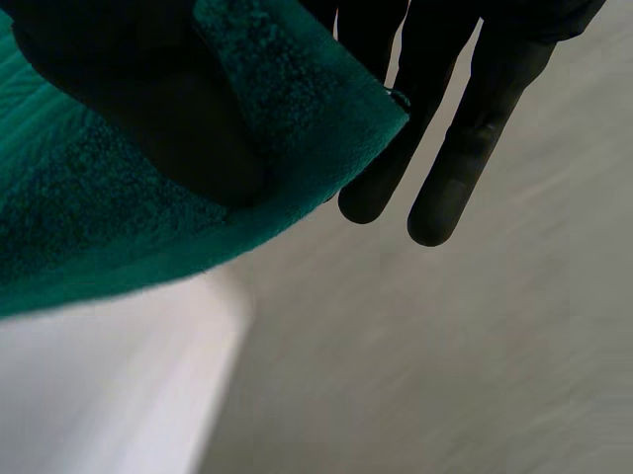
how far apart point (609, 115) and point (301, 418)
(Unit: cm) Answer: Straight line: 75.2cm.
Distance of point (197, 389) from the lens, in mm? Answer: I'd estimate 479mm.
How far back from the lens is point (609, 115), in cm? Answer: 58.7cm or so.
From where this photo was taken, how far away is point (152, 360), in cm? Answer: Maybe 44.1cm.
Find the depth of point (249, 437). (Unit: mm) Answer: Roughly 799mm.
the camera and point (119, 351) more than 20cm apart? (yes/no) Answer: Yes
